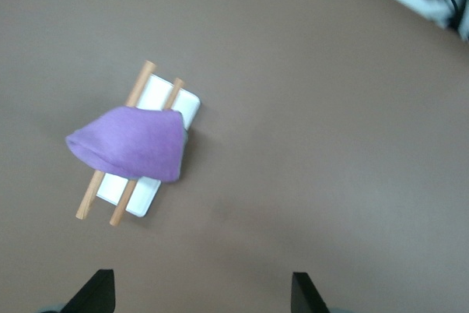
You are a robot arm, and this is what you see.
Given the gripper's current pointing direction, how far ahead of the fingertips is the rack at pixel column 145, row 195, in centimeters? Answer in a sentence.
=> The approach depth from the fingertips to the rack at pixel column 145, row 195 is about 38.7 centimeters.
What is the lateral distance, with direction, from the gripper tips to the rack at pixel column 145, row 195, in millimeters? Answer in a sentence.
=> With respect to the gripper tips, the lateral displacement of the rack at pixel column 145, row 195 is 132 millimeters left.
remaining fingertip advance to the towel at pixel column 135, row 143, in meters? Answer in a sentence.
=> The gripper's remaining advance to be level with the towel at pixel column 135, row 143 is 0.263 meters.
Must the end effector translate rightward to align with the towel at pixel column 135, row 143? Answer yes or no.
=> no
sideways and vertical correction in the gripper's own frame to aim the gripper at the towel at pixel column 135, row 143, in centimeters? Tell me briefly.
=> Move 11.1 centimeters left and 8.3 centimeters up.
